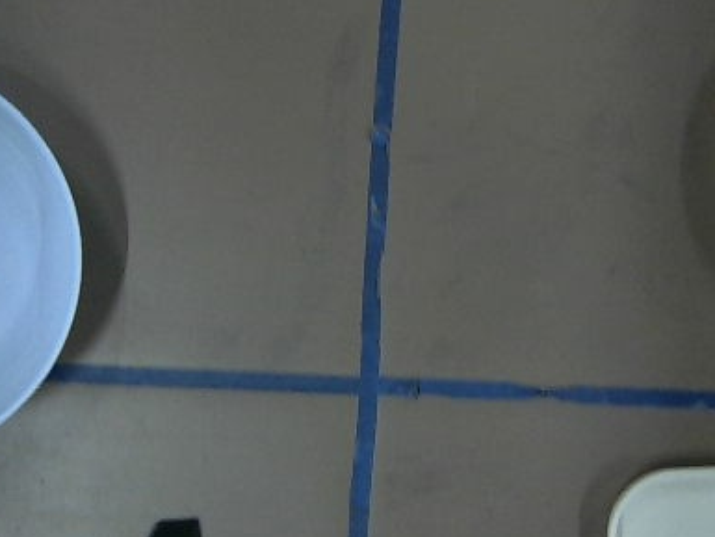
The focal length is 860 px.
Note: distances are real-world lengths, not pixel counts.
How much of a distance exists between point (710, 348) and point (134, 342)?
298 millimetres

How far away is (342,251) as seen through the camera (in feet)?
1.455

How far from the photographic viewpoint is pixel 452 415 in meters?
0.450

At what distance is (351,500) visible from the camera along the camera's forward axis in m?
0.452

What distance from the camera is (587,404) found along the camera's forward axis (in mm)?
451

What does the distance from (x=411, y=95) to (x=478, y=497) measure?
21.0 centimetres

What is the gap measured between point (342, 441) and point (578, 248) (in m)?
0.158

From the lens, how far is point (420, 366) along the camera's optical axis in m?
0.448

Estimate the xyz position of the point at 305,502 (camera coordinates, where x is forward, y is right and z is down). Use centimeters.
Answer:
(45.2, -2.6, 12.0)

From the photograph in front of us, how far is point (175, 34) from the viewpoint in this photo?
43.5cm

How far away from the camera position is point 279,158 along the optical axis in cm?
44.0

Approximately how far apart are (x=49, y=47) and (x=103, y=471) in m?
0.215

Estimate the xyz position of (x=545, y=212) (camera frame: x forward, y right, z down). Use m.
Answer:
(0.444, 0.097, -0.029)

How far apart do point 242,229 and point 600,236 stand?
185mm

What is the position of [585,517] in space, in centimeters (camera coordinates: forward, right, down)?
(45.4, 11.9, 13.0)

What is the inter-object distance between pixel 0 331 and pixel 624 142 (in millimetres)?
331

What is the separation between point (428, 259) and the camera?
444mm

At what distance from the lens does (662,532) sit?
45.4 cm
